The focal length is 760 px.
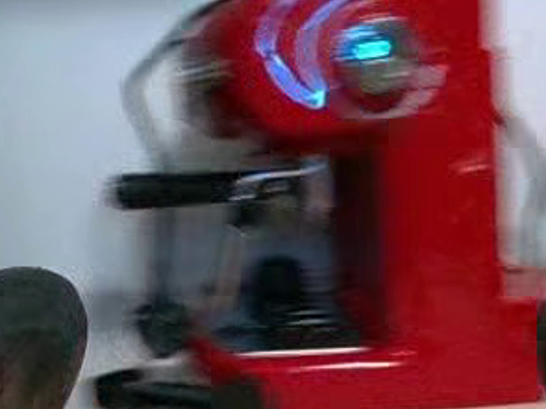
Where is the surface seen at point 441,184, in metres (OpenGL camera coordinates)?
(0.108, 0.012, -0.490)

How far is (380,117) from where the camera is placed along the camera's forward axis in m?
0.475

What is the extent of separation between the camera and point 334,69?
0.467 meters

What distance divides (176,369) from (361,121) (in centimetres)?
21.6

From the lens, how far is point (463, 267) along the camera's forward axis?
1.627ft

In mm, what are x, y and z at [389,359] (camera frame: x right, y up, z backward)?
(76, -102, -491)

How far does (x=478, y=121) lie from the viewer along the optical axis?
0.488 meters

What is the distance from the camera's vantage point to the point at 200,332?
548 millimetres

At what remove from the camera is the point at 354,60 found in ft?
1.532

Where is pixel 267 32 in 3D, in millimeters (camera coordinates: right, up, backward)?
(-4, 105, -468)

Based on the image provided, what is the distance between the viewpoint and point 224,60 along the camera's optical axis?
1.568 ft

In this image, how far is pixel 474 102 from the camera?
0.486 m

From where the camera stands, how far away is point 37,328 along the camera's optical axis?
8.0 centimetres

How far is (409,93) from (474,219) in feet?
0.305
